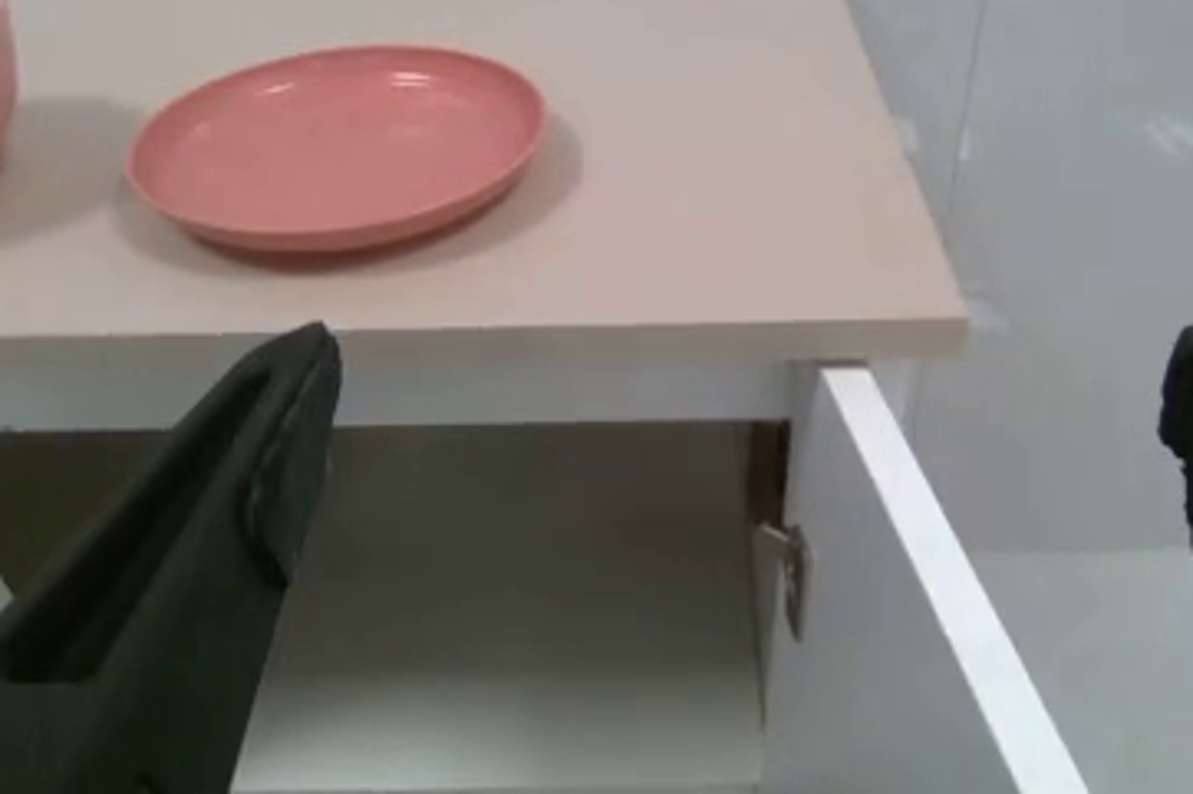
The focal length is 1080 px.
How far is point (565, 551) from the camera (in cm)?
75.1
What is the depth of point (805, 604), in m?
0.440
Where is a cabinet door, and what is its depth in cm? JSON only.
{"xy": [957, 700], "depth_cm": 28.9}
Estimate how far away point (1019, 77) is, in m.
0.943
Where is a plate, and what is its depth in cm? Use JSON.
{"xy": [337, 143], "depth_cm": 47.5}
